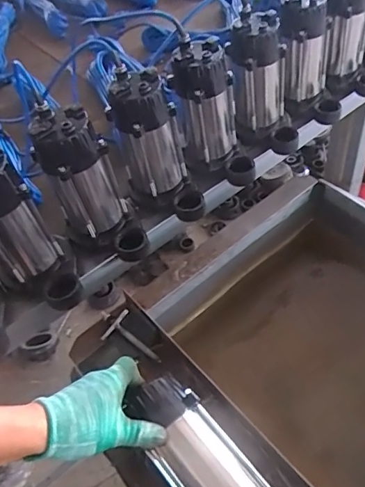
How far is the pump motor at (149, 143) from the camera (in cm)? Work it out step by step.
Opposite edges: (135, 72), (183, 221)
Physical size ≈ 26.6 cm
Size in the image = √((183 - 135)² + (221 - 72)²) = 157 px
Focal length ≈ 450 px
Depth = focal length · physical size / size in the image = 450 · 26.6 / 157 = 76.2 cm
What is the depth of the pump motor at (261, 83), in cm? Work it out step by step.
Opposite edges: (248, 4), (267, 144)
Physical size ≈ 26.6 cm
Size in the image = √((267 - 248)² + (144 - 4)²) = 141 px
Depth = focal length · physical size / size in the image = 450 · 26.6 / 141 = 84.9 cm
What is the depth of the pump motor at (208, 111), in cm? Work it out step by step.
Opposite edges: (197, 40), (233, 185)
Physical size ≈ 26.6 cm
Size in the image = √((233 - 197)² + (185 - 40)²) = 149 px
Depth = focal length · physical size / size in the image = 450 · 26.6 / 149 = 80.3 cm
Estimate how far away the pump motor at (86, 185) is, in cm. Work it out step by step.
Opposite edges: (43, 102), (112, 250)
Physical size ≈ 26.0 cm
Size in the image = √((112 - 43)² + (250 - 102)²) = 163 px
Depth = focal length · physical size / size in the image = 450 · 26.0 / 163 = 71.8 cm
